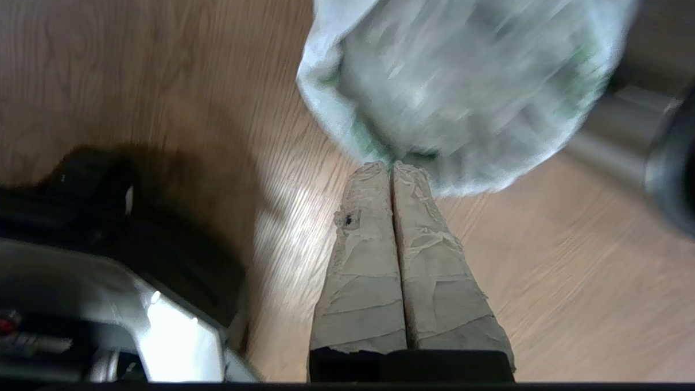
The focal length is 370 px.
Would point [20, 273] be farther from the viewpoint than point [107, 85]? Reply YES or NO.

NO

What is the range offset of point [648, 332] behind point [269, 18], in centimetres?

36.1 cm

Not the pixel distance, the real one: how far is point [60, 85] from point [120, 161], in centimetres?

13.8 cm

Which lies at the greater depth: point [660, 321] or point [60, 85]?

point [660, 321]

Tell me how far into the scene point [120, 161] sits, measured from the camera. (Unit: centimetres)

53.1 cm

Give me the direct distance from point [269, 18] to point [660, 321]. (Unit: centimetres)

106.6 cm

